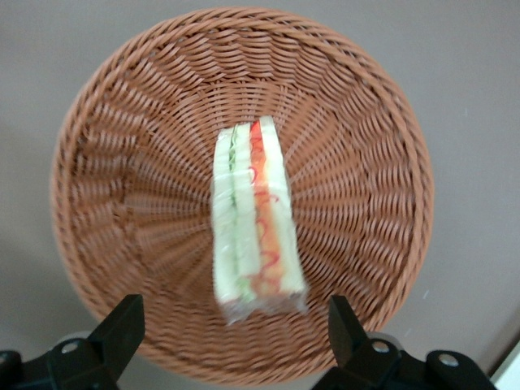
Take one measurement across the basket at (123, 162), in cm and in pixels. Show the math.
Actual span ≈ 28.7 cm
Opposite edges: (52, 196), (432, 196)
Span in pixels = 432 - 52 = 380 px
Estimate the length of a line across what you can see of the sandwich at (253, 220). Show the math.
Actual span ≈ 4.9 cm
Opposite edges: (212, 228), (291, 213)
Span in pixels = sqrt((291 - 212)^2 + (228 - 213)^2) = 80 px
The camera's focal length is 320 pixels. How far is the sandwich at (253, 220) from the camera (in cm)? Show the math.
Depth = focal length * actual span / span in pixels = 320 * 4.9 / 80 = 19.6 cm
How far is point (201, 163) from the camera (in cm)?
27.8
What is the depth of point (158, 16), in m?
0.268
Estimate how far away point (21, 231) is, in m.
0.304
